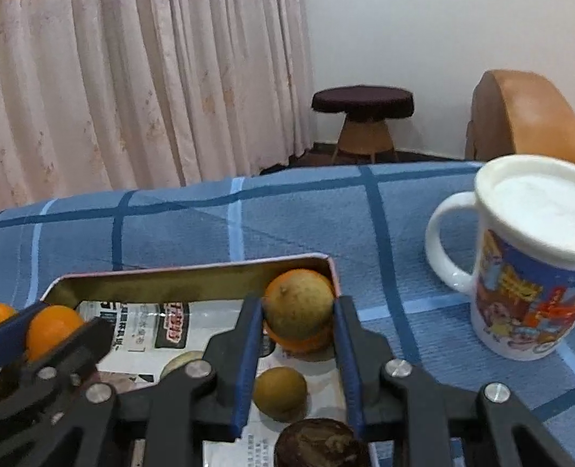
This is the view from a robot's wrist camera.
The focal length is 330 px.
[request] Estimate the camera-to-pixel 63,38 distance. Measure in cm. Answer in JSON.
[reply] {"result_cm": 82.2}
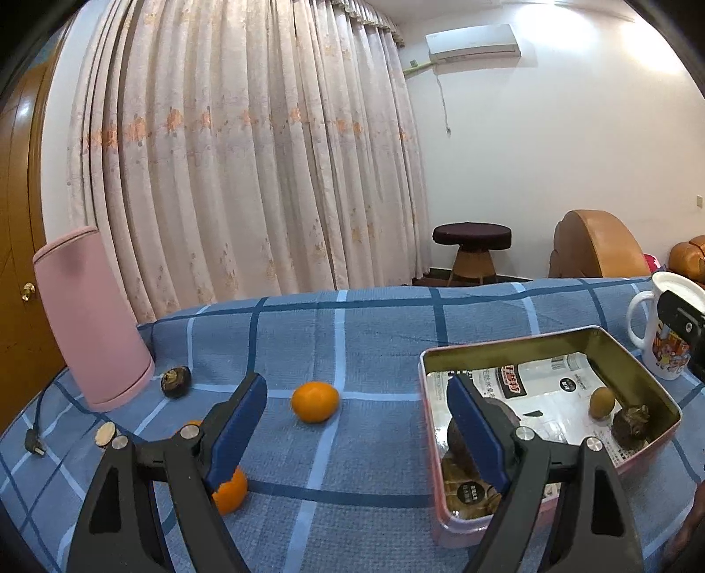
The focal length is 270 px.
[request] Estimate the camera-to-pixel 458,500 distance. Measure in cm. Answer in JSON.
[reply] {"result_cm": 13.1}
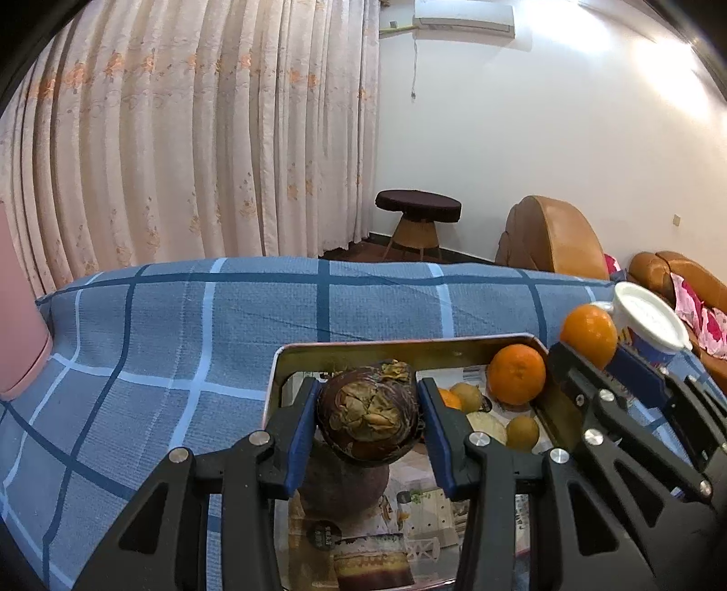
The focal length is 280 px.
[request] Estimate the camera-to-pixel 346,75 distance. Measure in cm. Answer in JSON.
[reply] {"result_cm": 143.9}
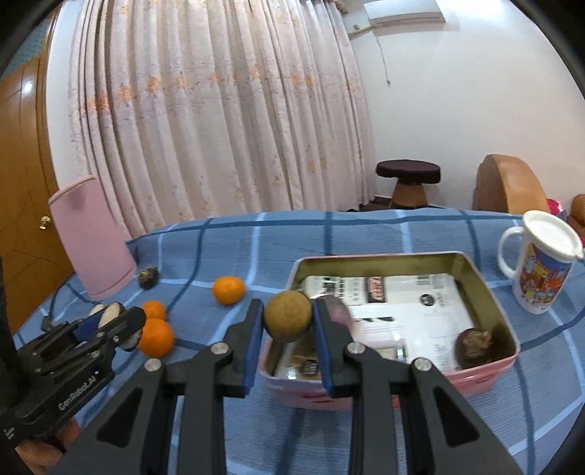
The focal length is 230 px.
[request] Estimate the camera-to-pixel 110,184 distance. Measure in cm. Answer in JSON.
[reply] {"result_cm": 72.0}
